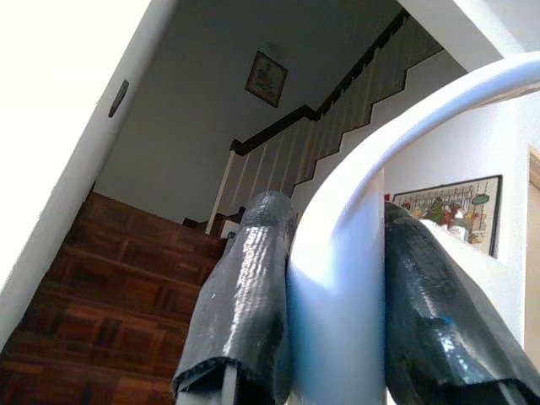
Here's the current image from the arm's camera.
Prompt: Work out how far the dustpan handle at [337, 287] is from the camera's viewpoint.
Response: 6.3 cm.

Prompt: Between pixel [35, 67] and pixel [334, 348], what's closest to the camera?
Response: Pixel [334, 348].

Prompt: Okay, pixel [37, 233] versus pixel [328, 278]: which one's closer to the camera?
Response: Pixel [328, 278].

